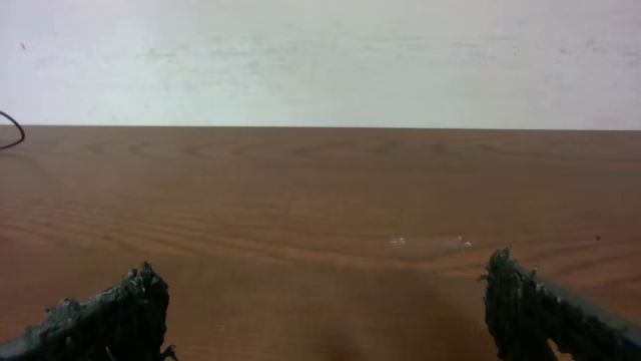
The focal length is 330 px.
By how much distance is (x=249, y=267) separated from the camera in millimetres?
332

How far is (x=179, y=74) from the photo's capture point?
2.011 ft

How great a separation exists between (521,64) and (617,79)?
0.15 metres

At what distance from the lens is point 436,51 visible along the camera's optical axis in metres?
0.53

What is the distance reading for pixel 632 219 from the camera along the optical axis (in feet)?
1.15

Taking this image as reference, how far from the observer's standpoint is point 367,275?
313 millimetres

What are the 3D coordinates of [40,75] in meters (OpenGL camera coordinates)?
(-0.565, 0.210, -0.657)

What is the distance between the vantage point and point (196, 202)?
1.439 ft

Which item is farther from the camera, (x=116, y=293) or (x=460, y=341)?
(x=460, y=341)

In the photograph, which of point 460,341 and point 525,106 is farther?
point 525,106

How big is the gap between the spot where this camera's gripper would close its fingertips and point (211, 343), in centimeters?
21.3

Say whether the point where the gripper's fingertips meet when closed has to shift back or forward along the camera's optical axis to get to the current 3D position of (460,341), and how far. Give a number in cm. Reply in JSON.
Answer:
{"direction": "forward", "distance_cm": 15.5}

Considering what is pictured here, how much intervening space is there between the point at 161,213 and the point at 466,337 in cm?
37.0

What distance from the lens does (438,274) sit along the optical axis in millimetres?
306

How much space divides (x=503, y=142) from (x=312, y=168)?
311mm

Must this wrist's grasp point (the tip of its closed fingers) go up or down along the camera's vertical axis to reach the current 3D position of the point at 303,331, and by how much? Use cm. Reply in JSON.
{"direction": "down", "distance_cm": 9.1}

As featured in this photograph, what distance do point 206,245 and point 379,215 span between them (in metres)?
0.20

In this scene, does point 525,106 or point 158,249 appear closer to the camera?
point 158,249

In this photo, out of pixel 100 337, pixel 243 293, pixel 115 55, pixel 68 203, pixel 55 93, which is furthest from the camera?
pixel 55 93

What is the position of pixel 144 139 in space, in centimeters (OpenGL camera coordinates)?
(-33.5, 7.6, -62.9)

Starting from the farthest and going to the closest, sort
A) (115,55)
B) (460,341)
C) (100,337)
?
1. (115,55)
2. (460,341)
3. (100,337)

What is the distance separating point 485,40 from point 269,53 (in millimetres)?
354

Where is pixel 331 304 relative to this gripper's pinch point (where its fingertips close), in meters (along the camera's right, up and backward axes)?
(0.012, -0.076, -0.193)

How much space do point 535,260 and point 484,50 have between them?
35.7 cm

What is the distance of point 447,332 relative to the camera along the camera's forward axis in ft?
0.84

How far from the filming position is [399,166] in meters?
0.48

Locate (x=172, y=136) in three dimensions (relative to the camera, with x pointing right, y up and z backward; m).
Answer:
(-0.282, 0.082, -0.634)
